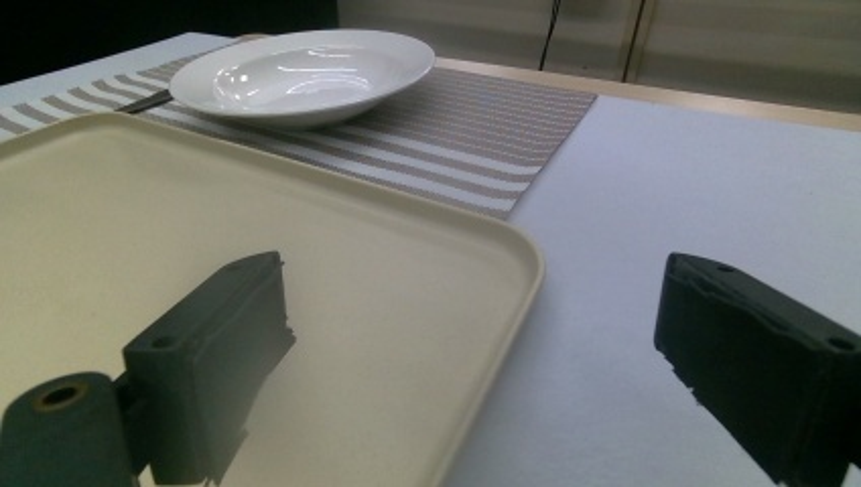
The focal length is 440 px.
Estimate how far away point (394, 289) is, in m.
0.198
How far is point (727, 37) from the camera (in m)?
1.150
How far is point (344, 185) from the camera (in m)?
0.253
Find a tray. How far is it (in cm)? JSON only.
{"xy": [141, 201], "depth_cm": 25.8}
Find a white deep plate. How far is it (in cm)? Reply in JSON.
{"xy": [299, 80], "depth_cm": 40.4}
